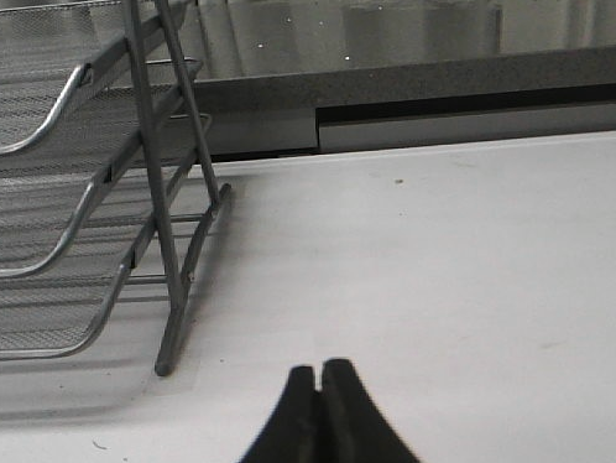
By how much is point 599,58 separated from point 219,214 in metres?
0.420

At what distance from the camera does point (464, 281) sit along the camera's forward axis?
452 mm

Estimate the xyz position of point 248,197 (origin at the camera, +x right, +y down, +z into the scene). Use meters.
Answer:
(-0.060, -0.034, 0.615)

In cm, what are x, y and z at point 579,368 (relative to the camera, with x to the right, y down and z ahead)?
(16.2, 8.2, 36.2)

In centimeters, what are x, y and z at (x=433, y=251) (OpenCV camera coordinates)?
(10.2, 1.7, 49.3)

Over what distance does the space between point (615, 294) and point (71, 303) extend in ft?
1.291

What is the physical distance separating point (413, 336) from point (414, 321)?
0.016 metres

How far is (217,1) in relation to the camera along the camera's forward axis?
1263mm

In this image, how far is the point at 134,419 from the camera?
1.181 feet

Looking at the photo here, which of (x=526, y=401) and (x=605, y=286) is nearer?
(x=526, y=401)

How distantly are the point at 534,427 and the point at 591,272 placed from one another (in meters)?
0.167

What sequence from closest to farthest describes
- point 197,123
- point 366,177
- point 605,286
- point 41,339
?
1. point 41,339
2. point 605,286
3. point 197,123
4. point 366,177

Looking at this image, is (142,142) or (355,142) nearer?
(142,142)

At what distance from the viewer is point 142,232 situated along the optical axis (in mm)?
401

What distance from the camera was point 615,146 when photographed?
2.113 ft

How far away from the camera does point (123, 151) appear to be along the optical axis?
371mm

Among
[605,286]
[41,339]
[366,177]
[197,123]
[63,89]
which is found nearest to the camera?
[63,89]

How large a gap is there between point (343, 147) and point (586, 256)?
0.311m

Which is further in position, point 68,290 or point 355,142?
point 355,142

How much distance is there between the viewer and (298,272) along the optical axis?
483 mm

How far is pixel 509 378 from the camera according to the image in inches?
14.20

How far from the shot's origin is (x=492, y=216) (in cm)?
53.8

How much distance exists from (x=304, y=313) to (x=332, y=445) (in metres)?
0.351
